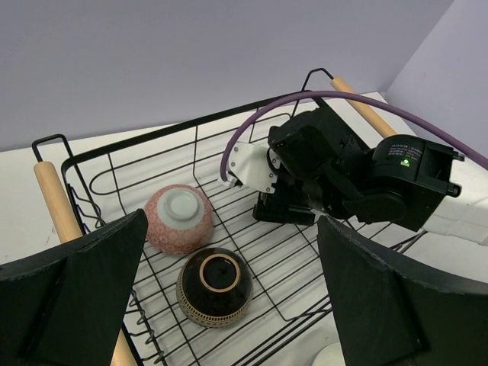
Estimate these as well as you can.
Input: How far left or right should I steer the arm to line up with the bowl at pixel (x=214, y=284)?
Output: 3.1 cm to the left
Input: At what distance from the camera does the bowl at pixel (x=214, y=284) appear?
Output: approximately 38.3 cm
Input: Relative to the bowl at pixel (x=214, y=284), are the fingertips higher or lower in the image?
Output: higher
